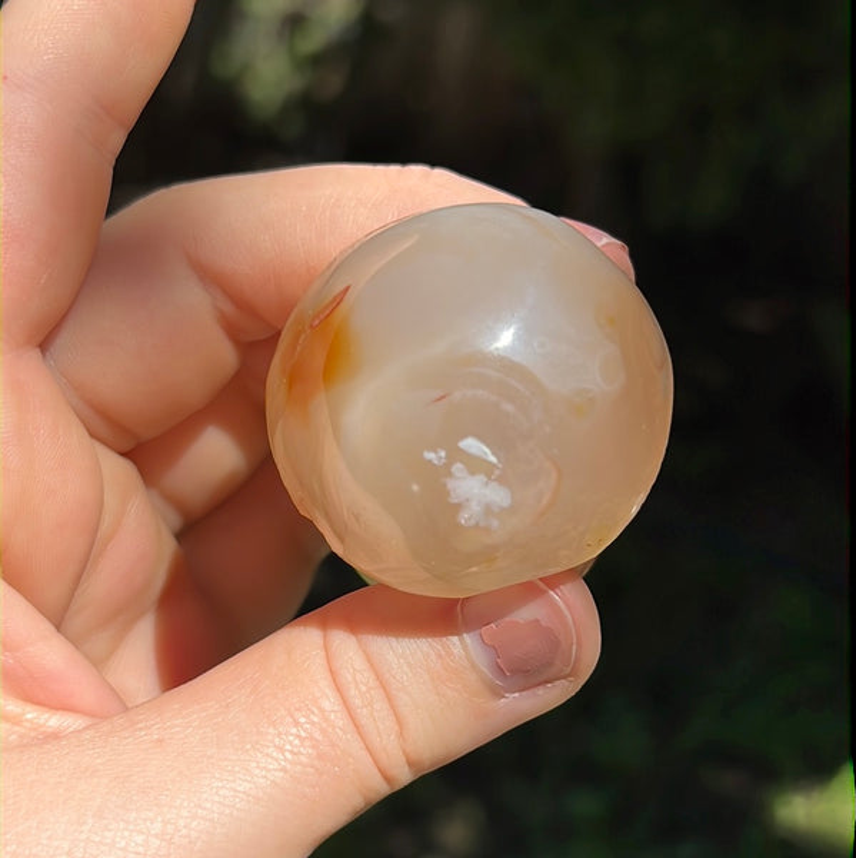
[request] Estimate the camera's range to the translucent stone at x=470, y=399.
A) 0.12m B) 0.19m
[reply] B)
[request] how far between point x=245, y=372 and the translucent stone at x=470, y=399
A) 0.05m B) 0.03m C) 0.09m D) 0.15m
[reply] C)
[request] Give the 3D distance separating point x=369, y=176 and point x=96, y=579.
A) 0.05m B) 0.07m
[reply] B)
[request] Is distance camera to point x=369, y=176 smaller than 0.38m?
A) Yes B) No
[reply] A)
